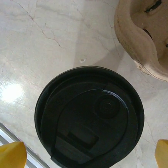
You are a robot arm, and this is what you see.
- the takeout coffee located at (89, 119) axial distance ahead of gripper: 2.1cm
